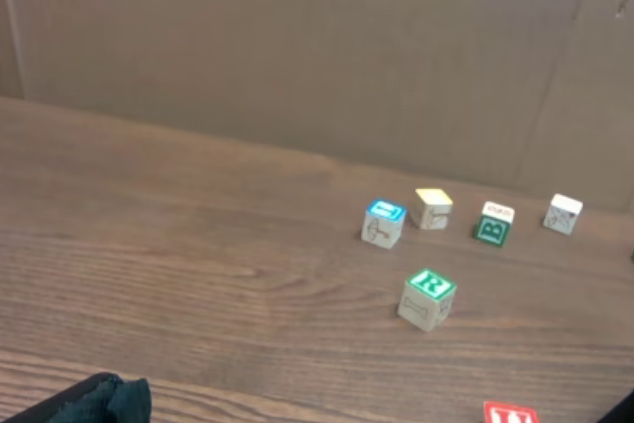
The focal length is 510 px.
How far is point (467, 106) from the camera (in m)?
0.58
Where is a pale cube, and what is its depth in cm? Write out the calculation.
Location: (428, 287)
Edges: (414, 324), (439, 274)
Apparent size = sqrt((439 - 414)**2 + (324 - 274)**2) = 56 px
True size ~ 4.2 cm
Distance from the camera = focal length * true size / apparent size = 510 * 4.2 / 56 = 38.2 cm
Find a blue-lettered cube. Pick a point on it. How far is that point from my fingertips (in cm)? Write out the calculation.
Where the fingertips would meet: pixel (368, 405), depth ~ 9.5 cm
Blue-lettered cube: pixel (383, 214), depth ~ 45.0 cm
Forward = object depth - fingertip depth = 45.0 - 9.5 = 35.5 cm
Right of the fingertips ~ 1.0 cm
Down from the fingertips ~ -4.5 cm
Total distance = sqrt(forward**2 + right**2 + down**2) = sqrt(35.5**2 + 1.0**2 + (-4.5)**2) = 35.8 cm
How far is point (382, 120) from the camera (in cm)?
60.3
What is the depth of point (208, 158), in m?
0.55
